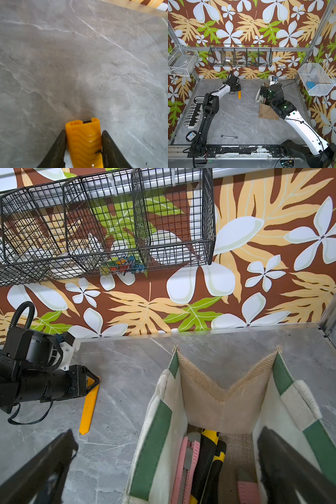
the pink cutter near (184, 465) vertical misalignment, end effector frame ... 24.2cm down
jaw tips to the tan pouch near (222, 406) forward along the approach axis ... 11.8cm
the tan pouch near (222, 406) lateral offset from jaws ... 7.8cm to the right
fingers to the pink cutter near (184, 465) forward along the approach axis ... 13.5cm
